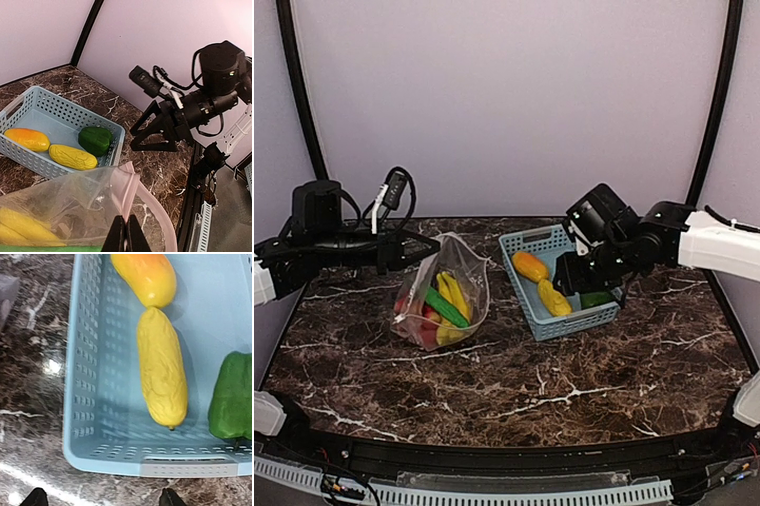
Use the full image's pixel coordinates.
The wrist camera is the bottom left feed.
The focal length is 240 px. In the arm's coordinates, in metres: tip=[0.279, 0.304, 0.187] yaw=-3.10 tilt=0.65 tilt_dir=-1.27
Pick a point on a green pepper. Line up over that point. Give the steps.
Green pepper: at (245, 397)
Spot straight below the gripper: (126, 463)
Error right in the picture ≈ 0.105 m
Error up in the picture ≈ 0.050 m
Picture right, in the arm's axes = (cos(yaw), sin(yaw)) = (cos(-3.10), sin(-3.10)) = (-0.999, -0.042)
Picture up, in the arm's axes = (-sin(yaw), cos(yaw)) = (0.042, -0.999)
Move = error right × picture right + error up × picture up = 0.105 × (-0.999, -0.042) + 0.050 × (0.042, -0.999) = (-0.103, -0.054) m
New position = tip + move = (0.279, 0.304) + (-0.103, -0.054) = (0.176, 0.250) m
Length of the move = √((-0.103)² + (-0.054)²) = 0.116 m
Lined up before moving (within 0.02 m)? 0.116 ≥ 0.02, so no
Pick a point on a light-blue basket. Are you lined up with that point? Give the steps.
Light-blue basket: at (180, 467)
Spot straight below the gripper: (126, 463)
Error right in the picture ≈ 0.043 m
Error up in the picture ≈ -0.004 m
Picture right, in the arm's axes = (cos(yaw), sin(yaw)) = (cos(-3.10), sin(-3.10)) = (-0.999, -0.042)
Picture up, in the arm's axes = (-sin(yaw), cos(yaw)) = (0.042, -0.999)
Move = error right × picture right + error up × picture up = 0.043 × (-0.999, -0.042) + (-0.004) × (0.042, -0.999) = (-0.043, 0.002) m
New position = tip + move = (0.279, 0.304) + (-0.043, 0.002) = (0.236, 0.306) m
Length of the move = √((-0.043)² + 0.002²) = 0.043 m
Lined up (within 0.02 m)? 0.043 ≥ 0.02, so no
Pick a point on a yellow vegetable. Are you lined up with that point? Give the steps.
Yellow vegetable: at (162, 368)
Spot straight below the gripper: (126, 463)
Error right in the picture ≈ 0.031 m
Error up in the picture ≈ 0.081 m
Picture right, in the arm's axes = (cos(yaw), sin(yaw)) = (cos(-3.10), sin(-3.10)) = (-0.999, -0.042)
Picture up, in the arm's axes = (-sin(yaw), cos(yaw)) = (0.042, -0.999)
Move = error right × picture right + error up × picture up = 0.031 × (-0.999, -0.042) + 0.081 × (0.042, -0.999) = (-0.028, -0.082) m
New position = tip + move = (0.279, 0.304) + (-0.028, -0.082) = (0.251, 0.222) m
Length of the move = √((-0.028)² + (-0.082)²) = 0.087 m
Lined up (within 0.02 m)? 0.087 ≥ 0.02, so no
